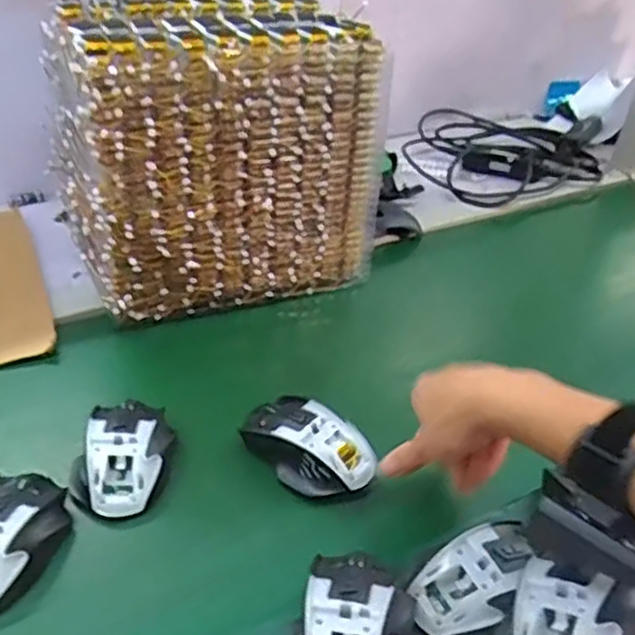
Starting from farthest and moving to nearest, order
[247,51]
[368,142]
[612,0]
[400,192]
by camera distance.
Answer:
1. [612,0]
2. [400,192]
3. [368,142]
4. [247,51]

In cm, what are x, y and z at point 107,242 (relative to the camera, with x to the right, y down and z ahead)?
(-19.8, -7.0, 66.3)

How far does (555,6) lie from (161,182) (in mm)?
1003

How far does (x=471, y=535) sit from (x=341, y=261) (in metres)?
0.413

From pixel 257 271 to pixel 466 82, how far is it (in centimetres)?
77.7

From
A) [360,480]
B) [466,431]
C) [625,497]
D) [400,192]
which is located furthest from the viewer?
[400,192]

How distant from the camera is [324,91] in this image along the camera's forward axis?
0.696 m

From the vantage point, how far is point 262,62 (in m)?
0.657

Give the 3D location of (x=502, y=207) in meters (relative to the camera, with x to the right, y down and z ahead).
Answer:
(0.267, -0.158, 1.051)

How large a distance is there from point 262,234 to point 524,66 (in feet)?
2.869

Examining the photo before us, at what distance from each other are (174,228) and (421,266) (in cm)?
73.8

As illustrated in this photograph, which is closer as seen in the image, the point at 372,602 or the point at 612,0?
the point at 372,602

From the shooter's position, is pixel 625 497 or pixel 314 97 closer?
pixel 625 497

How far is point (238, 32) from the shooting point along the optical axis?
67.4 cm

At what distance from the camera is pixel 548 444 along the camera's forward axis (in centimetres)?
41.1

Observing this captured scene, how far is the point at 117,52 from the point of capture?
0.602 m

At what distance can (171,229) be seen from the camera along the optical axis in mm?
692

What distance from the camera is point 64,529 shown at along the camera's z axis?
503 millimetres

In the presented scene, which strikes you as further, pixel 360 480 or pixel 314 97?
pixel 314 97

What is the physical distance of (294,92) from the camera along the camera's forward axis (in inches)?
26.69

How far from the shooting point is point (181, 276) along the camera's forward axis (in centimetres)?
72.2

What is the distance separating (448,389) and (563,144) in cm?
86.9

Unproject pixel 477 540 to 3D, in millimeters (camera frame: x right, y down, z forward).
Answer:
(109, 152, 477)
